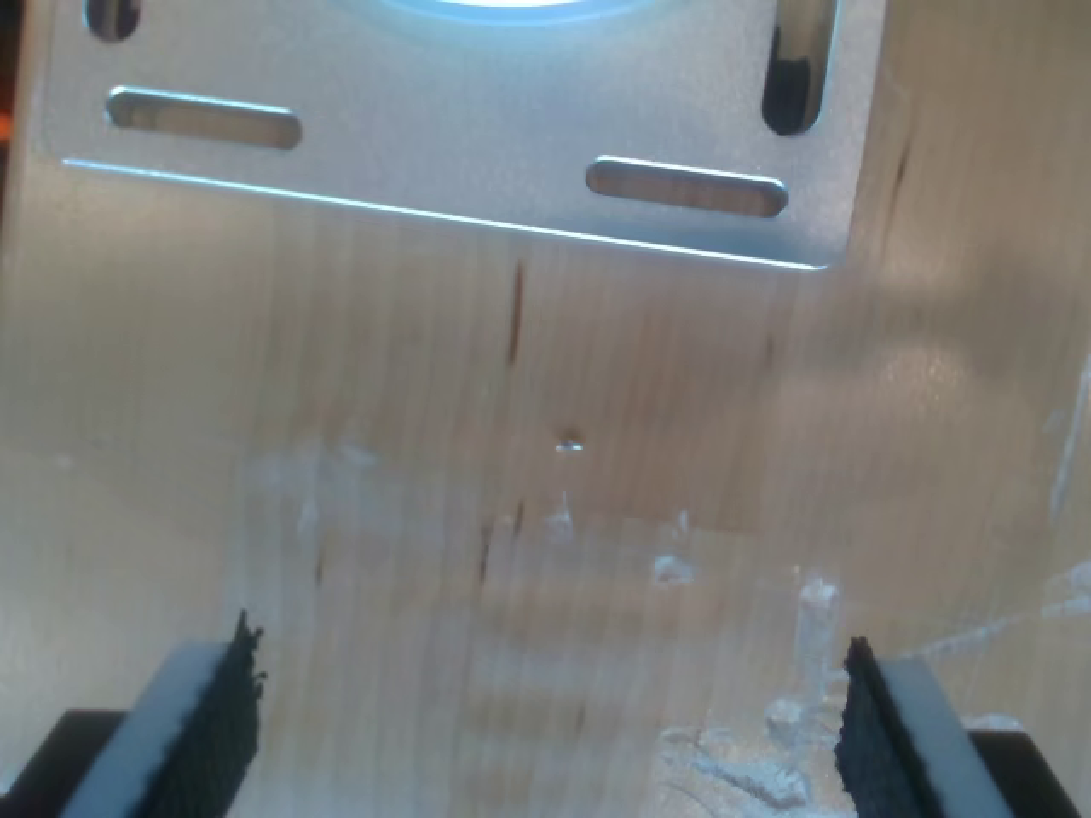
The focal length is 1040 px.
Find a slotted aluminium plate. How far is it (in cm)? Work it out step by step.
Location: (461, 152)
Edges: (38, 134), (865, 134)
Size in pixels = 865 - 38 = 827 px
Actual size ≈ 12.9 cm
Depth = focal length × actual size / size in pixels = 1040 × 12.9 / 827 = 16.2 cm
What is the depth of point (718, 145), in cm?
16.1
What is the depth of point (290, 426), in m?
0.174
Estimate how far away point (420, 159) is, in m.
0.163
